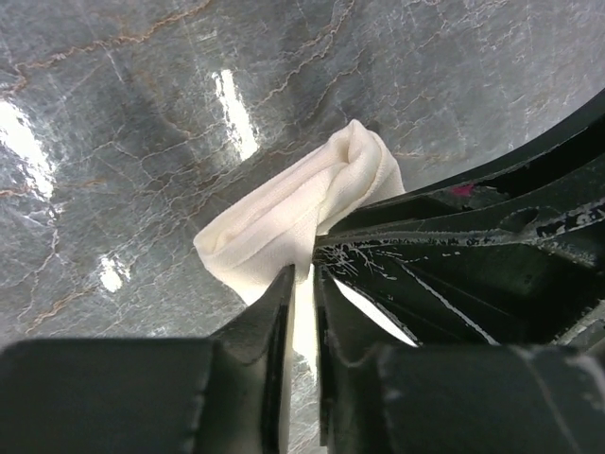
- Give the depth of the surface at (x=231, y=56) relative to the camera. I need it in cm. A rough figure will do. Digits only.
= 13
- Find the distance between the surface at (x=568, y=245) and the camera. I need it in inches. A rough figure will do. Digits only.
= 4
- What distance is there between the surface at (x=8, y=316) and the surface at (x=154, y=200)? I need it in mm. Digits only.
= 67
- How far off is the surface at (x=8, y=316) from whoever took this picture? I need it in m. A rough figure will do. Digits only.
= 0.13
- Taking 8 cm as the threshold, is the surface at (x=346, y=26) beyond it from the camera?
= Yep.
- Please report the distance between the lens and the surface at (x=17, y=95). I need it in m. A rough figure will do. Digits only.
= 0.11
